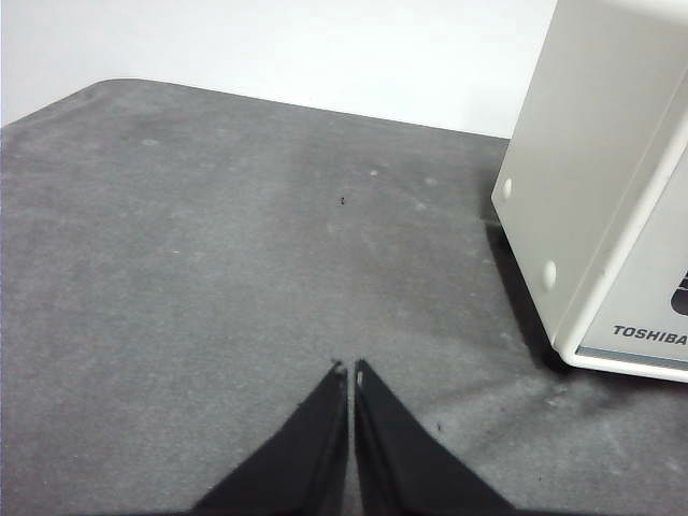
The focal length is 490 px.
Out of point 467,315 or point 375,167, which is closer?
point 467,315

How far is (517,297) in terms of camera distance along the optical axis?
1.216 feet

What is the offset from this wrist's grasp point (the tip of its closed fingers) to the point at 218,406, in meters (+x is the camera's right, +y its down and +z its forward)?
(-0.069, 0.046, 0.127)

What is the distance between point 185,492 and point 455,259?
269 mm

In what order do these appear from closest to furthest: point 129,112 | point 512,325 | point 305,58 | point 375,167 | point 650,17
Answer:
1. point 650,17
2. point 512,325
3. point 375,167
4. point 129,112
5. point 305,58

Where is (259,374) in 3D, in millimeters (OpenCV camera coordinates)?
(-51, 65, 272)

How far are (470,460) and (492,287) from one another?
0.162 meters

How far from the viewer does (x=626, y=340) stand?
0.267 metres

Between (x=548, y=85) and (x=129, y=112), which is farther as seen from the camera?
(x=129, y=112)

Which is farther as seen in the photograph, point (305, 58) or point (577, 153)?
point (305, 58)

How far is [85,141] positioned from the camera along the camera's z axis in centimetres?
49.7

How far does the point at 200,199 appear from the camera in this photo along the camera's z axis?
43.0cm

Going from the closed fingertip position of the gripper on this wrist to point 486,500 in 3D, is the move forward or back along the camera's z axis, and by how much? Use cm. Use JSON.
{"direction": "back", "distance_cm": 5.6}

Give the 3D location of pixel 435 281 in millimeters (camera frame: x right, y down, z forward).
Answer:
(64, 17, 373)

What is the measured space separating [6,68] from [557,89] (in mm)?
732

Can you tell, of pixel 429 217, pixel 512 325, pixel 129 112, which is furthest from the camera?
pixel 129 112

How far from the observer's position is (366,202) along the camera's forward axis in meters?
0.470

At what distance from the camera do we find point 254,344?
0.290 m

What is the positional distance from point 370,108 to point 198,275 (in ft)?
1.452

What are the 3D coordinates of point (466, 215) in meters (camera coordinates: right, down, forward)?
(0.111, -0.042, 0.476)

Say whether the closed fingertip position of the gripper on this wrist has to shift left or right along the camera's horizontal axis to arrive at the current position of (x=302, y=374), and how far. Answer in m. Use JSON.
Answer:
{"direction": "left", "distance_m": 0.029}

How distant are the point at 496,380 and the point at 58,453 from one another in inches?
9.04

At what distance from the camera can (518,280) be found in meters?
0.390

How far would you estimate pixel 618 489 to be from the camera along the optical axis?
241mm

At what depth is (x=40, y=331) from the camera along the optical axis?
276mm

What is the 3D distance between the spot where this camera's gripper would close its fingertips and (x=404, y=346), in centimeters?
18.9

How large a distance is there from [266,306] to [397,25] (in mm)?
472
